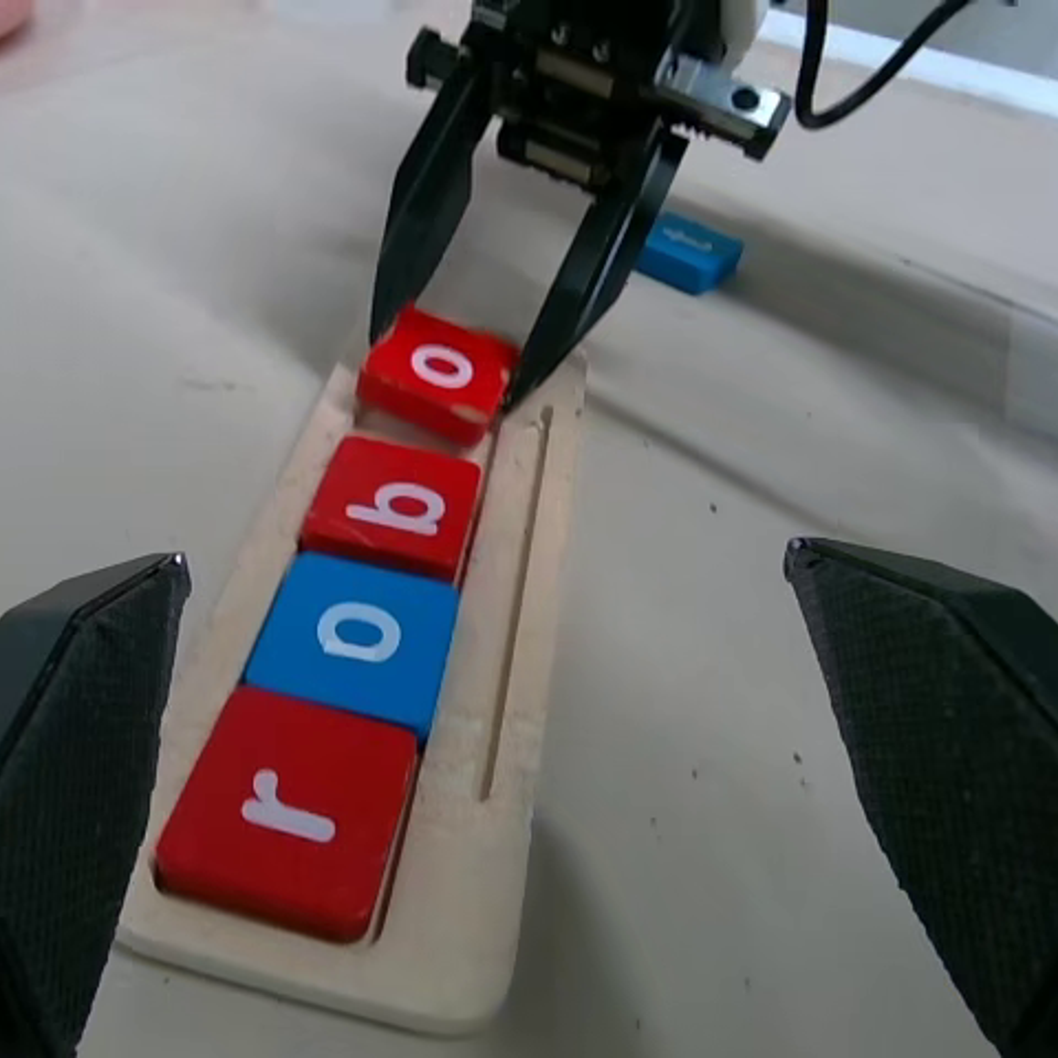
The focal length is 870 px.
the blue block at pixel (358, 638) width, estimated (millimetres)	32
